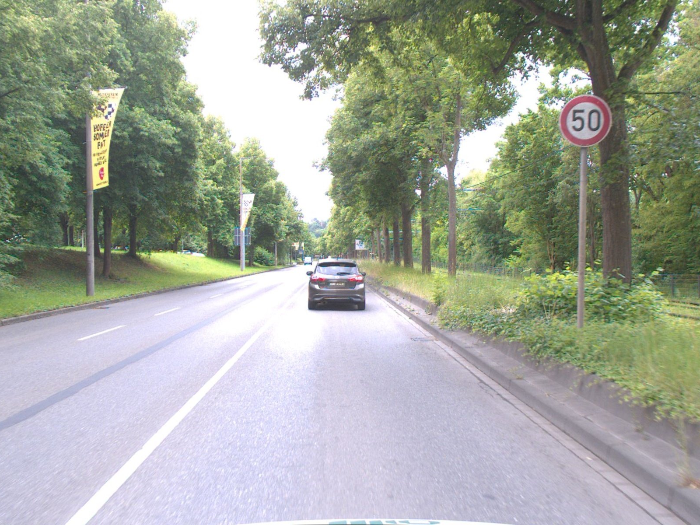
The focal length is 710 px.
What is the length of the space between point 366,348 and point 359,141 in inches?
863

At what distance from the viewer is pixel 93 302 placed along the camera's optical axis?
2395 cm

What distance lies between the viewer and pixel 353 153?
33.1 m

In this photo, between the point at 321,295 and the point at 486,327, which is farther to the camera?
the point at 321,295

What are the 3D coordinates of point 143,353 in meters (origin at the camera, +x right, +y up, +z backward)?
(-3.27, -1.37, -11.18)

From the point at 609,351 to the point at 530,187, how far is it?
172 ft

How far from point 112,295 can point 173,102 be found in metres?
14.2

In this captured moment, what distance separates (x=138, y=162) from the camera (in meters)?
32.5

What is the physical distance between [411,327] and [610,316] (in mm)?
7219

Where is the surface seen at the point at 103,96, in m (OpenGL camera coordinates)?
(-7.59, 4.88, -21.72)

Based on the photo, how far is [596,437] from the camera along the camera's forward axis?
582 centimetres

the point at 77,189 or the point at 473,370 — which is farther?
the point at 77,189

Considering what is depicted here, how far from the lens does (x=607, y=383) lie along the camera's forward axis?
269 inches

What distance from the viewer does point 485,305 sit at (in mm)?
13498

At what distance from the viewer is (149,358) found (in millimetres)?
10596

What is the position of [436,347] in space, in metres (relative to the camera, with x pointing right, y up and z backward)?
(1.52, -1.42, -12.42)

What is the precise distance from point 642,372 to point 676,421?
129 cm

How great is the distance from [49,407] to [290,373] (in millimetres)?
3245

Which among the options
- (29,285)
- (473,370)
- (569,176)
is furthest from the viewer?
(569,176)

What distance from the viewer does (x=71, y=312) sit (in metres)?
21.5

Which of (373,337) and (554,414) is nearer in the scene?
(554,414)

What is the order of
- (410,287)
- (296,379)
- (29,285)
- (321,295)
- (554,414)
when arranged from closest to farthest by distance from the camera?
1. (554,414)
2. (296,379)
3. (321,295)
4. (410,287)
5. (29,285)

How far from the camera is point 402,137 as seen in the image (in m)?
32.8
